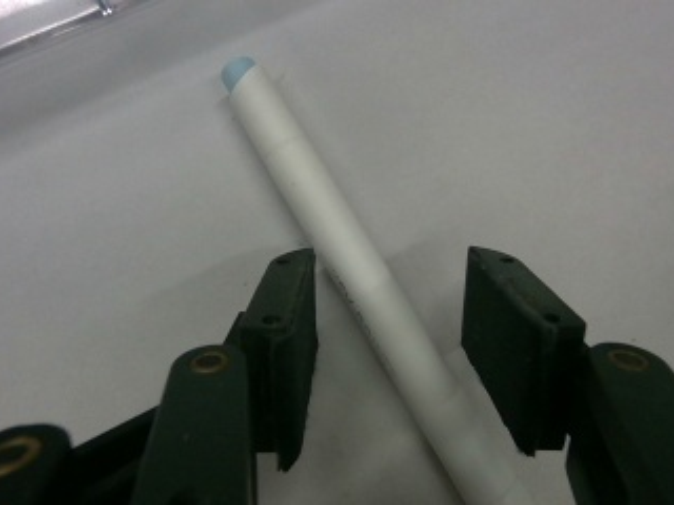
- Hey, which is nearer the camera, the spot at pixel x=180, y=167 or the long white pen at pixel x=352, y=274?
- the long white pen at pixel x=352, y=274
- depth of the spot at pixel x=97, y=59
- 13.1 centimetres
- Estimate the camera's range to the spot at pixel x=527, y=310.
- 6.8 centimetres
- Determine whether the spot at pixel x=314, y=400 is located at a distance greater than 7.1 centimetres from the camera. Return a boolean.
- true
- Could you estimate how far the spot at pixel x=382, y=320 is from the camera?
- 9.1 centimetres
